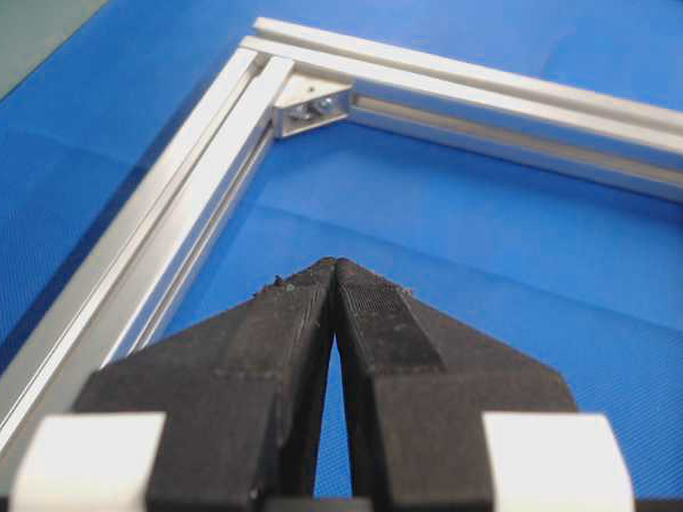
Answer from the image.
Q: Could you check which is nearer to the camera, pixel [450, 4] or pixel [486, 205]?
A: Pixel [486, 205] sits closer.
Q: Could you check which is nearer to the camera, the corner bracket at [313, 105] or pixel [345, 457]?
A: Pixel [345, 457] sits closer.
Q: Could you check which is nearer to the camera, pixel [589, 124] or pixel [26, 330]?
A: Pixel [26, 330] sits closer.
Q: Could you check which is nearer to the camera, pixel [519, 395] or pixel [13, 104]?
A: Pixel [519, 395] sits closer.
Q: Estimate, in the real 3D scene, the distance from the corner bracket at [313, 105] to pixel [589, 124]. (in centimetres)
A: The distance is about 12.3 centimetres.
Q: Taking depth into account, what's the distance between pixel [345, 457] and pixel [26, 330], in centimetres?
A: ~12.7 centimetres
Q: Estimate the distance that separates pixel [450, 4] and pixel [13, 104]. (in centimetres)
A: Estimated: 25.3 centimetres.
